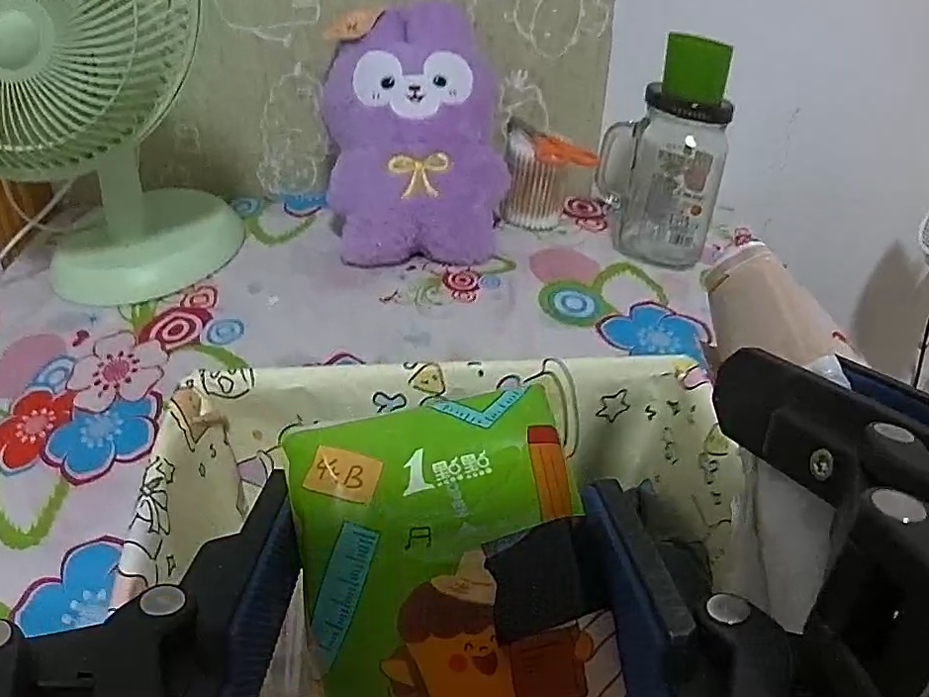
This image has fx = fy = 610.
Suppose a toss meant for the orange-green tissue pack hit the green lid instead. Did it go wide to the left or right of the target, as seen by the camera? right
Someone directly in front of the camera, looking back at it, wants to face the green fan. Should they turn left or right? right
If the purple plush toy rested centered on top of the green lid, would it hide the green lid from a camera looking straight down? yes
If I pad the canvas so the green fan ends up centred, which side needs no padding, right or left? right
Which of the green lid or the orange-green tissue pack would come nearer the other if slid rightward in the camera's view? the orange-green tissue pack
